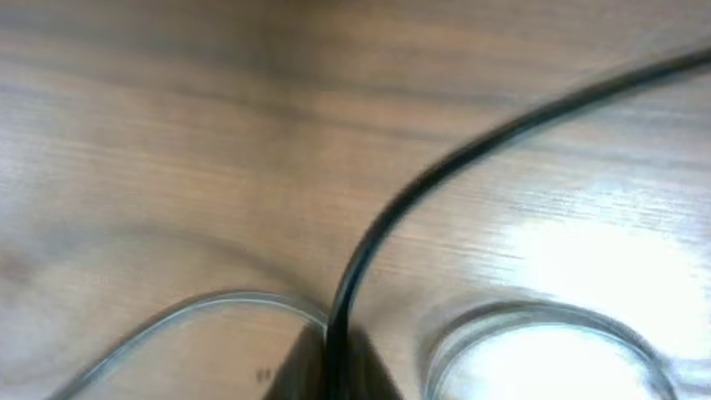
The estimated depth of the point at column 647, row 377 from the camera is 139 millimetres.
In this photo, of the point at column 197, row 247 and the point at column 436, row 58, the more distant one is the point at column 197, row 247.
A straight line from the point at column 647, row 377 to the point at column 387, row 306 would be 73 millimetres long.
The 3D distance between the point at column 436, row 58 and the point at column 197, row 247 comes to 86 millimetres.
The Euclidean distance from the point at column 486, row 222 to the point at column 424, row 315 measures 34 millimetres.
